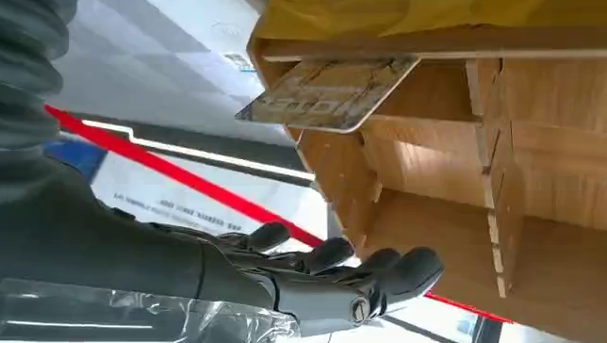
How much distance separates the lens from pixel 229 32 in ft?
0.847

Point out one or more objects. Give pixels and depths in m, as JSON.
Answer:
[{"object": "card", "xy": [329, 93], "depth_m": 0.139}]

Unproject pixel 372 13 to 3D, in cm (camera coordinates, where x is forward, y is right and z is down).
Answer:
(15.3, 2.7, -6.1)

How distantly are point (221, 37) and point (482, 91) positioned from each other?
0.189 metres

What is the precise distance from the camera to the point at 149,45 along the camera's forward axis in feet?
8.459

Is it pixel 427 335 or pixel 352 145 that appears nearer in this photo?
pixel 352 145

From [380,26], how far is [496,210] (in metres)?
0.094

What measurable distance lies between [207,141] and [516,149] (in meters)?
4.287

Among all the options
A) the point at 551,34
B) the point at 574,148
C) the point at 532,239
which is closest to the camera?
the point at 551,34

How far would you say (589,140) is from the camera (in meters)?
0.157

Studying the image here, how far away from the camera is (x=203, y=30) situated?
27.0 cm

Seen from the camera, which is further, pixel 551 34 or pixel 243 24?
pixel 243 24

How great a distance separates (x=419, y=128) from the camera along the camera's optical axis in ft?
0.668

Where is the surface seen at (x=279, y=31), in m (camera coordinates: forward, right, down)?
(0.178, -0.010, -0.062)

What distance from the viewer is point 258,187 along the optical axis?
3800 millimetres

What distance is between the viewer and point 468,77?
0.132 metres

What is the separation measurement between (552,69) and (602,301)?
132 mm

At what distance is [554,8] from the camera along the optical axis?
0.113m
